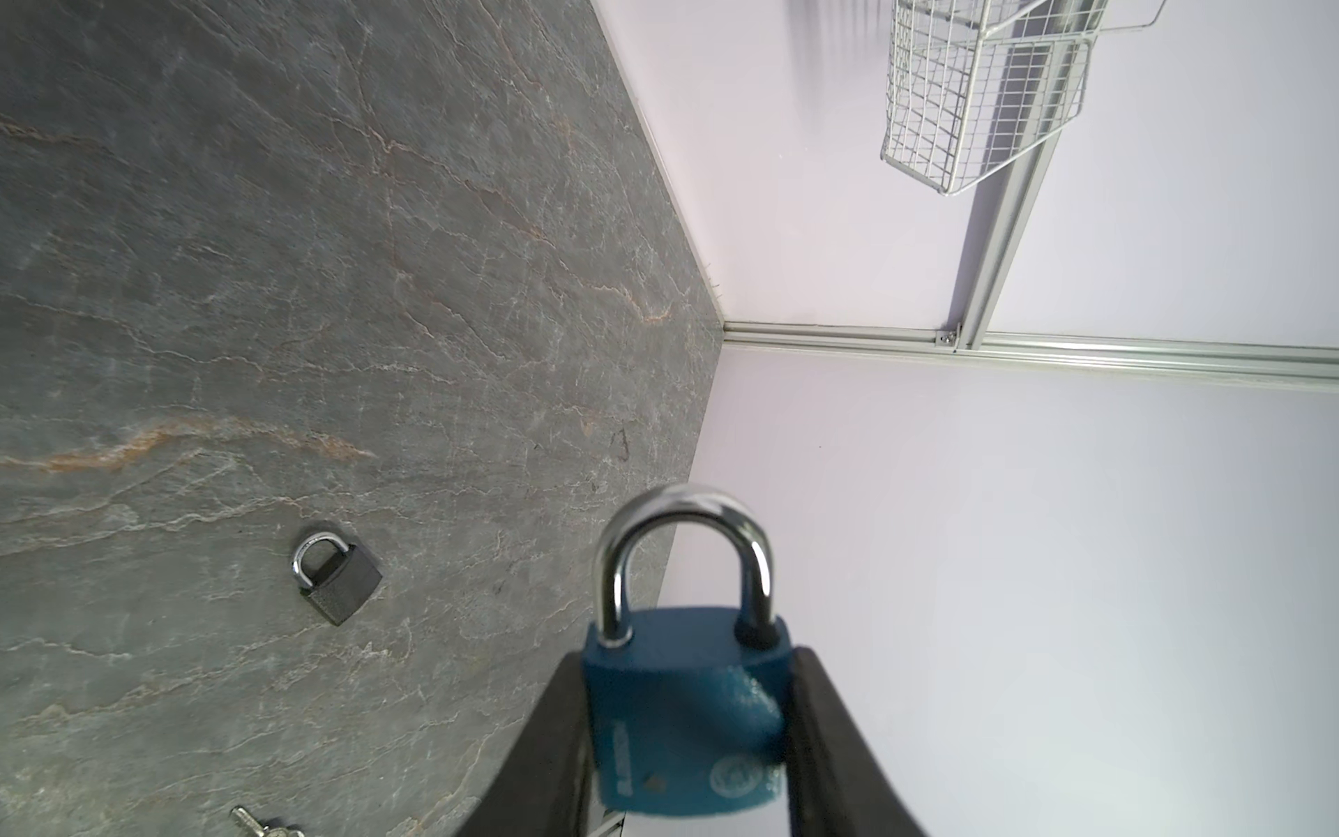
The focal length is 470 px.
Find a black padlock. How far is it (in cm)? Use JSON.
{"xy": [337, 588], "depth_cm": 26.0}
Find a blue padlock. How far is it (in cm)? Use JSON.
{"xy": [685, 669], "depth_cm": 7.6}
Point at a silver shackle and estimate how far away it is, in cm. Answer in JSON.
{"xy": [671, 503], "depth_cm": 7.7}
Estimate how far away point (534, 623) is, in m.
0.438
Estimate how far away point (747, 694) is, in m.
0.077
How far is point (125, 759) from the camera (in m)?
0.199
